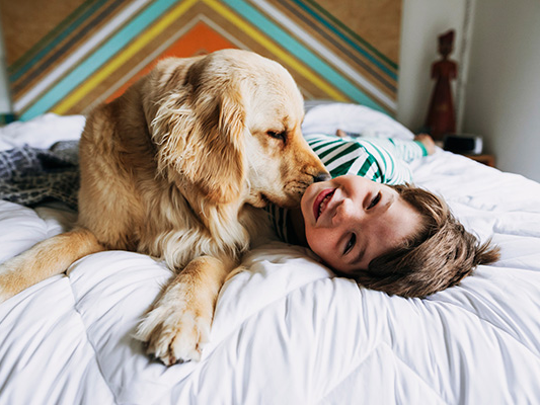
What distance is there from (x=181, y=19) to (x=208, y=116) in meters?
2.87

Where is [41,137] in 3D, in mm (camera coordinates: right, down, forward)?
(-1542, -440, 2299)

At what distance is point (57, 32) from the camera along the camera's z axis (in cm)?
323

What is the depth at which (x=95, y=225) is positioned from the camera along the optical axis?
112cm

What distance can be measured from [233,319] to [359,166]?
78cm

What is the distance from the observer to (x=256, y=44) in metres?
3.46

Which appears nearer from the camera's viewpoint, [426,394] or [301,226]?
[426,394]

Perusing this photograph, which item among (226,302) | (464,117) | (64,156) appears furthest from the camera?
(464,117)

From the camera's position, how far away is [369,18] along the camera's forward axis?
342 centimetres

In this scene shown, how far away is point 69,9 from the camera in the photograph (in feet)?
10.5

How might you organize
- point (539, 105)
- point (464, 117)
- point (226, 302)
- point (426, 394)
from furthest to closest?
1. point (464, 117)
2. point (539, 105)
3. point (226, 302)
4. point (426, 394)

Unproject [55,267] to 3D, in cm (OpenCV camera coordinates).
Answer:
(-60, 18, 95)

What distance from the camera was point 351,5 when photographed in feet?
11.1

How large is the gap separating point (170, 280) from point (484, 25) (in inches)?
159

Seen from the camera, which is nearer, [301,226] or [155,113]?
[155,113]

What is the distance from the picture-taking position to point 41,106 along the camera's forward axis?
340 centimetres

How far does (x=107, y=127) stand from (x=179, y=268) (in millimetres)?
532

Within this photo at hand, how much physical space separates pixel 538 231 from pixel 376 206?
0.56m

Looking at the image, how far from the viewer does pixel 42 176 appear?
164 cm

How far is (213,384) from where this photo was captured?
0.54 m

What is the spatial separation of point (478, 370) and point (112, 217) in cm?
104

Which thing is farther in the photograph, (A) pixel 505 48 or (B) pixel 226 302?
(A) pixel 505 48

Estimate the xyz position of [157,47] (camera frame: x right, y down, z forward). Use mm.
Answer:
(-1112, -1539, 3353)
